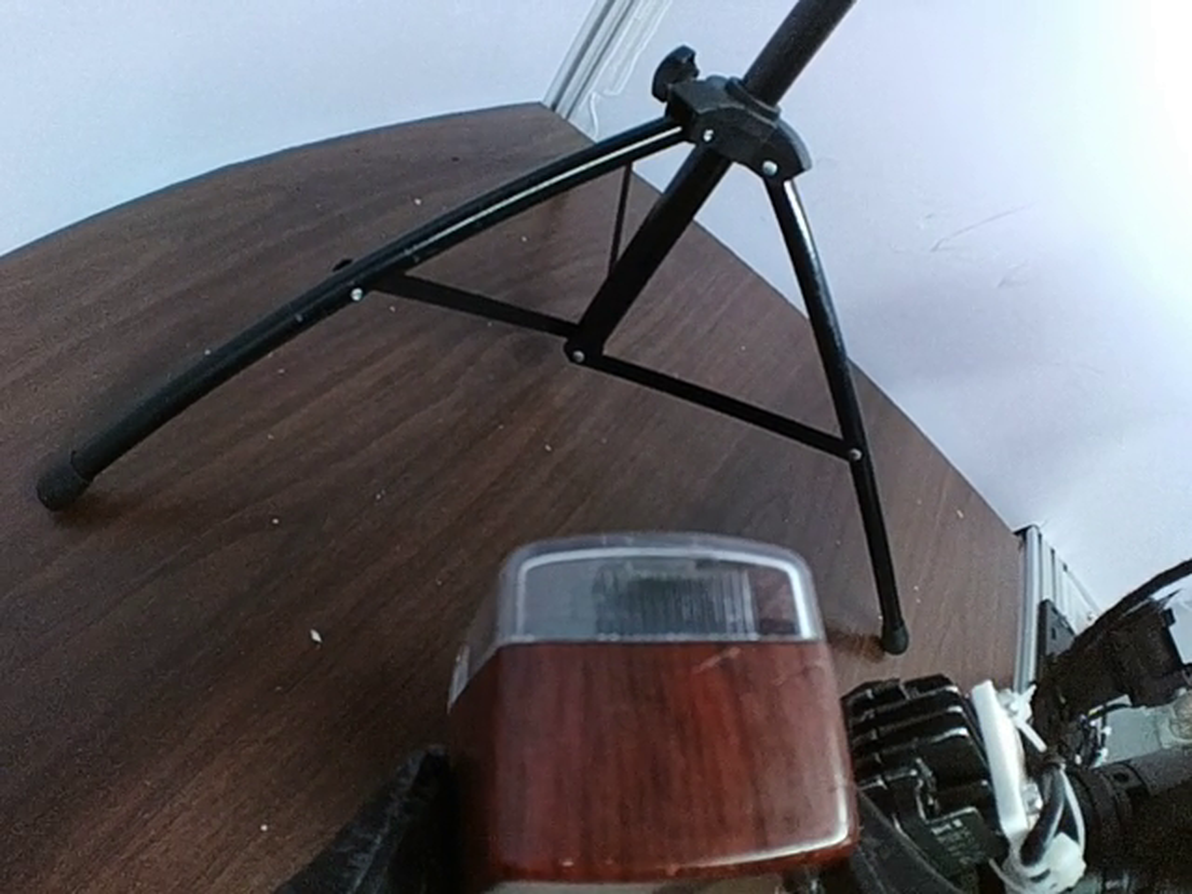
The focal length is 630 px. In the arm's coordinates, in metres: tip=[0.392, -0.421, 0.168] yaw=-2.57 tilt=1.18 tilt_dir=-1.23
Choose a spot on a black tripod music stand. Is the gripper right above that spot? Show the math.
Black tripod music stand: at (727, 116)
Spot straight below the gripper: (619, 785)
Offset right in the image: about 0.028 m
Offset up in the image: about 0.226 m
Image right, in the arm's axes = (cos(yaw), sin(yaw)) = (cos(-2.57), sin(-2.57)) = (-0.841, -0.541)
Image up, in the arm's axes = (-sin(yaw), cos(yaw)) = (0.541, -0.841)
Move = offset right * image right + offset up * image up = 0.028 * (-0.841, -0.541) + 0.226 * (0.541, -0.841) = (0.099, -0.205) m
Target = tip + move = (0.392, -0.421) + (0.099, -0.205) = (0.491, -0.626) m
Distance to move = sqrt(0.099^2 + (-0.205)^2) = 0.228 m
Lined up (within 0.02 m)? 0.228 >= 0.02, so no
